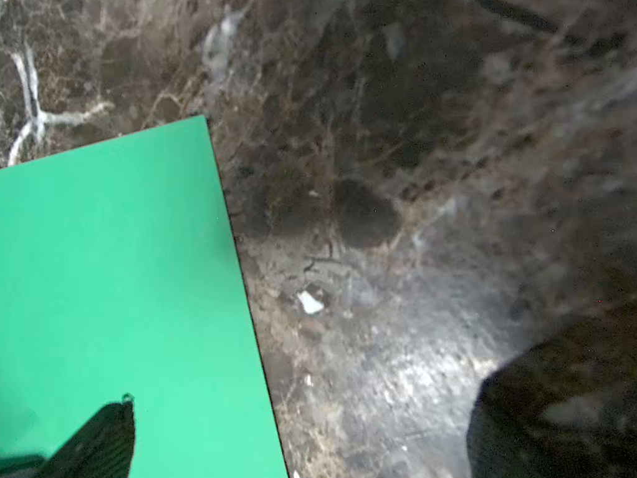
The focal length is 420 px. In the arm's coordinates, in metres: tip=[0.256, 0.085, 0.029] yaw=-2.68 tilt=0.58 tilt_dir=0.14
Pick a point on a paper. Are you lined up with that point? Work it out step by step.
Paper: at (105, 284)
Going straight down, the gripper lands at: (343, 360)
Error right in the image ≈ -0.104 m
Error up in the image ≈ -0.009 m (measured parallel to the ground, though from here the point appears above the landing spot)
Image right, in the arm's axes = (cos(yaw), sin(yaw)) = (cos(-2.68), sin(-2.68)) = (-0.895, -0.445)
Image up, in the arm's axes = (-sin(yaw), cos(yaw)) = (0.445, -0.895)
Move = error right * image right + error up * image up = -0.104 * (-0.895, -0.445) + (-0.009) * (0.445, -0.895) = (0.089, 0.054) m
Goal = tip + move = (0.256, 0.085) + (0.089, 0.054) = (0.345, 0.139) m
Length of the move = sqrt(0.089^2 + 0.054^2) = 0.104 m
Lined up (within 0.02 m)? 0.104 >= 0.02, so no
